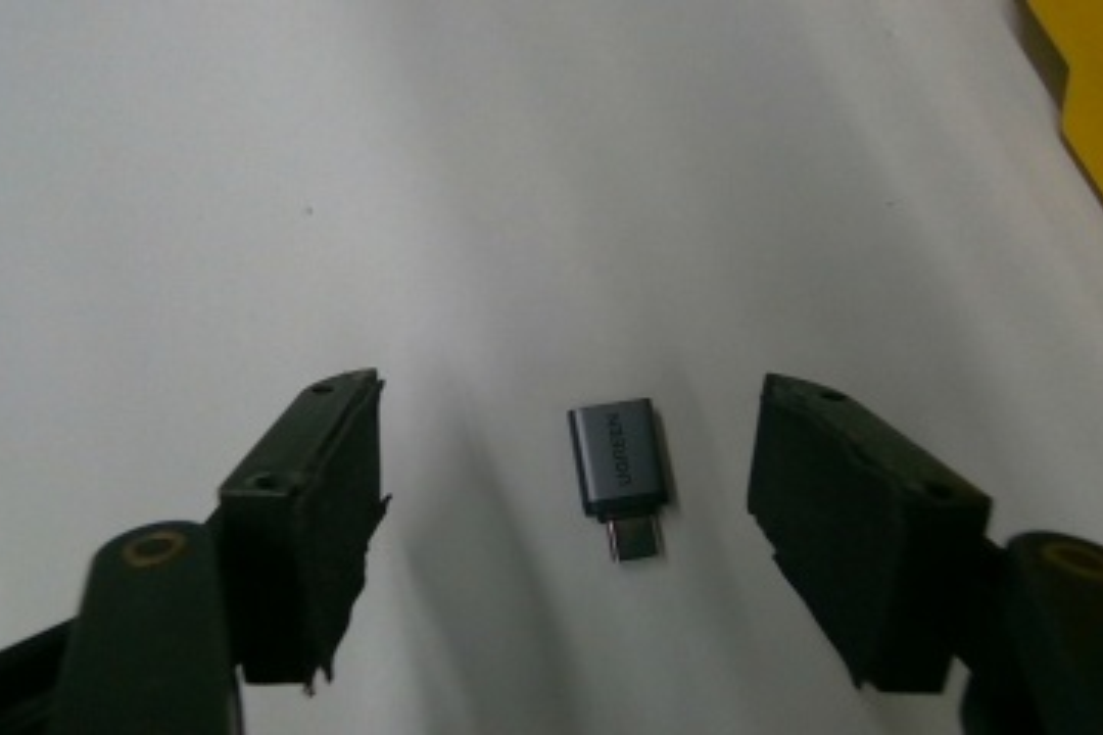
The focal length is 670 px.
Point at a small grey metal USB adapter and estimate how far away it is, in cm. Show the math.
Location: (614, 427)
Edges: (609, 406), (635, 560)
Size in pixels = √((635 - 609)² + (560 - 406)²) = 156 px
Physical size ≈ 2.7 cm
Depth = focal length · physical size / size in pixels = 670 · 2.7 / 156 = 11.6 cm
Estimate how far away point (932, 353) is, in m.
0.122
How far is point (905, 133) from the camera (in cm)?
13.4
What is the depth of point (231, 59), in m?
0.143
